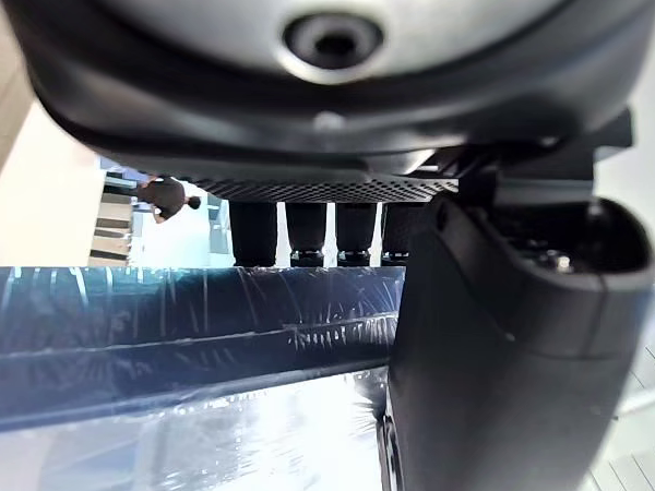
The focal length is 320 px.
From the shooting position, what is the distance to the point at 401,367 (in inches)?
2.97

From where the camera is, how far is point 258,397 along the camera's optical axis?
8.2 centimetres

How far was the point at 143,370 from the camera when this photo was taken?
0.08 metres

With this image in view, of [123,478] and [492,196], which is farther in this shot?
[123,478]

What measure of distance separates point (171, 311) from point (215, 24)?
2.73 inches

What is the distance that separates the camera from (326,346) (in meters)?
0.09

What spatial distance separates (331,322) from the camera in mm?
97

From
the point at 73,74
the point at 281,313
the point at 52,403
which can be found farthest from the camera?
the point at 281,313

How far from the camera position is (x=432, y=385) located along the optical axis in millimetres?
61

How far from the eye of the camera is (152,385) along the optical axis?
7.5 cm

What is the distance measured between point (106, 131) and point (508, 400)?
7.2cm

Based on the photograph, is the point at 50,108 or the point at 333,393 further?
the point at 333,393

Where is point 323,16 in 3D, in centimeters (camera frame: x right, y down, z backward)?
(0.0, -2.6, -3.9)

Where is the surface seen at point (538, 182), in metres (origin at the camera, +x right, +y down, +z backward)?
(0.032, -0.010, -0.050)

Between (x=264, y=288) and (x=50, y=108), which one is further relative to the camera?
(x=264, y=288)

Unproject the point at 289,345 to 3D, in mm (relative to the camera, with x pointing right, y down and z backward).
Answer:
(-10, 28, -89)

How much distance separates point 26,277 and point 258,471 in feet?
0.28

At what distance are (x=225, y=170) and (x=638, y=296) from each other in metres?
0.06

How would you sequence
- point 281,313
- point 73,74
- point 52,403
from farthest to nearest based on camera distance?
point 281,313
point 52,403
point 73,74

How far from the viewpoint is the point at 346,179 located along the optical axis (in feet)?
0.20

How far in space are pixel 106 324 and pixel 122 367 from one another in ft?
0.04

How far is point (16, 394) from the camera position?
66 millimetres

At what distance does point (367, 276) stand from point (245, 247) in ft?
0.18
